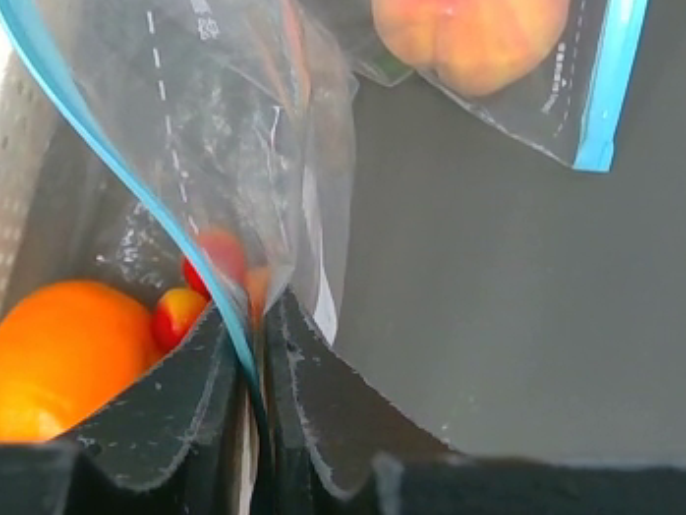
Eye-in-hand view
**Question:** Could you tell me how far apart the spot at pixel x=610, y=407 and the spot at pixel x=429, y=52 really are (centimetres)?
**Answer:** 15.3

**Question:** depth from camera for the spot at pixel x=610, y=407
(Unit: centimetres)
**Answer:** 31.0

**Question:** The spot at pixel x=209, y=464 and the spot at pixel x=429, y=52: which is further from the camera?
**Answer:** spot at pixel x=429, y=52

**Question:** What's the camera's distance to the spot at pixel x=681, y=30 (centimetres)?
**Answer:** 31.8

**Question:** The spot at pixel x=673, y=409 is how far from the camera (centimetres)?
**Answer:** 30.8

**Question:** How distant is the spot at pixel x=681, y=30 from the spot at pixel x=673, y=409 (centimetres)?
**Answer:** 15.1

